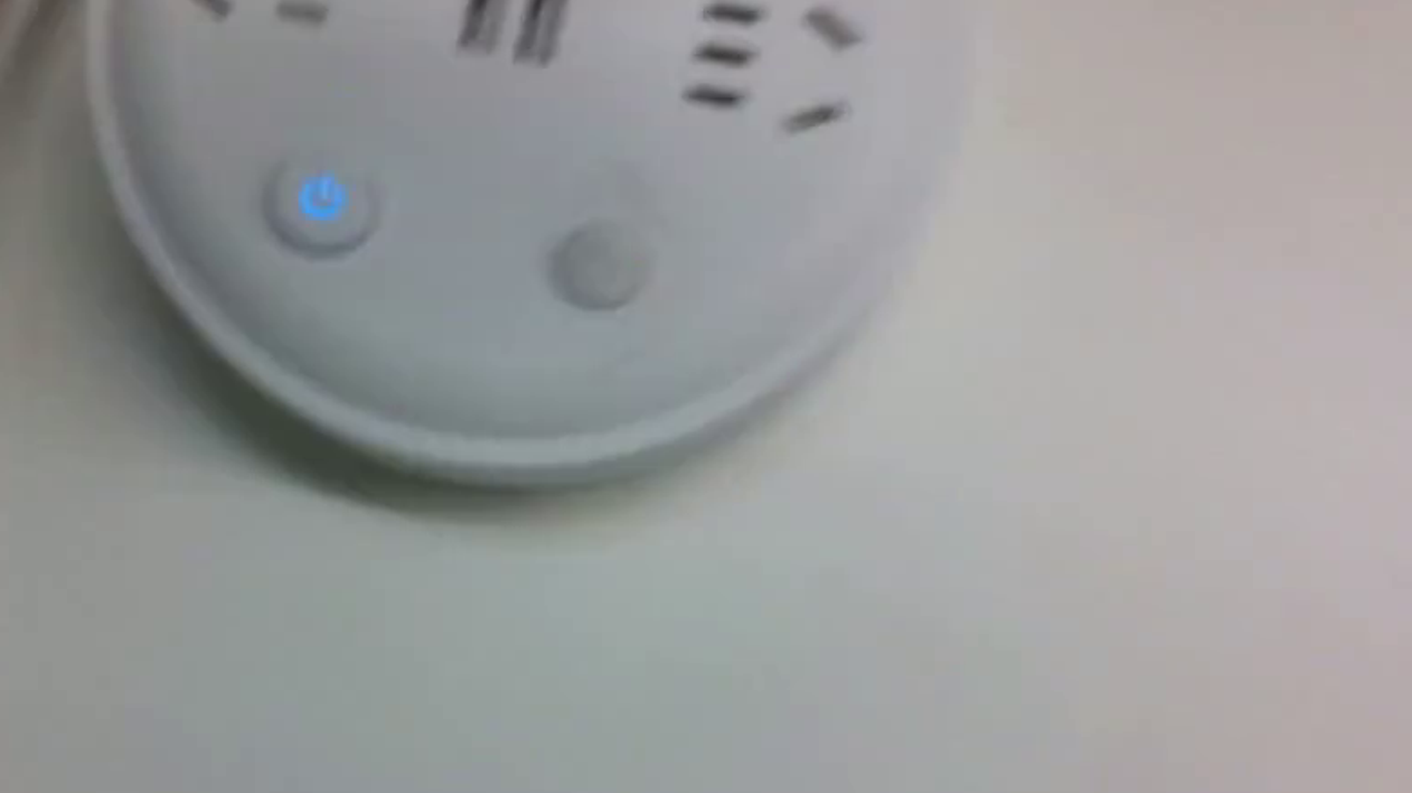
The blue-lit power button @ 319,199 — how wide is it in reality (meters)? Looks like 0.016 meters.
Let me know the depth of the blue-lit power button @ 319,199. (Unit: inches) Approximately 9.6 inches.
